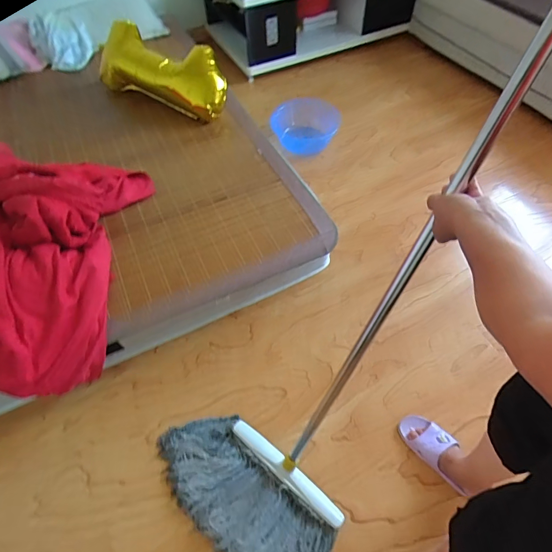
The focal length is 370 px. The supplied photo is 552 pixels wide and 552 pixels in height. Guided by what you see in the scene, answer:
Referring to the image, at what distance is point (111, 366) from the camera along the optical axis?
115.3cm

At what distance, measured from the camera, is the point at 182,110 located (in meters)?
1.487

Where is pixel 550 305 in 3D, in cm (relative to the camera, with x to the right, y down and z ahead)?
(20.9, 2.3, 27.9)

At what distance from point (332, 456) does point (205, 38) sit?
2.275m

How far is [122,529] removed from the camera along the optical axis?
0.922 metres

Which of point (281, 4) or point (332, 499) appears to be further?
point (281, 4)

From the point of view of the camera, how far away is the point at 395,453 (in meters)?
1.006

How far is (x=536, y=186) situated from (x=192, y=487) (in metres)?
1.734

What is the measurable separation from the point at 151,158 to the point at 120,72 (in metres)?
0.430

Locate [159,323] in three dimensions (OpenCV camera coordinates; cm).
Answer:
(-34.0, 13.9, 107.1)

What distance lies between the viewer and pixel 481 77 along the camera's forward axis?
2.006 meters

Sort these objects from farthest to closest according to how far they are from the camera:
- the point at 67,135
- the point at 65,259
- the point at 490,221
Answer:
the point at 67,135 > the point at 65,259 > the point at 490,221

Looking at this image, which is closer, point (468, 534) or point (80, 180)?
point (468, 534)

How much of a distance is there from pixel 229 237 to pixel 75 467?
0.774 m

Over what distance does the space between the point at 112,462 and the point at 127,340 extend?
0.331m

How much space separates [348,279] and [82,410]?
0.949 metres

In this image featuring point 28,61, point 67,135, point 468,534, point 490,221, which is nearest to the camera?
point 490,221

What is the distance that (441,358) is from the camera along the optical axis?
1.156 m

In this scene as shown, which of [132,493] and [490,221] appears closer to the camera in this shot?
[490,221]

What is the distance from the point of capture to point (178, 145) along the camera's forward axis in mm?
1404

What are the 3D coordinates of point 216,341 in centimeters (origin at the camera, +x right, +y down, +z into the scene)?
(-19.4, 21.3, 119.4)

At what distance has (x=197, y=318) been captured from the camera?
1148mm

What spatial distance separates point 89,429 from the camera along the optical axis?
1.051 m
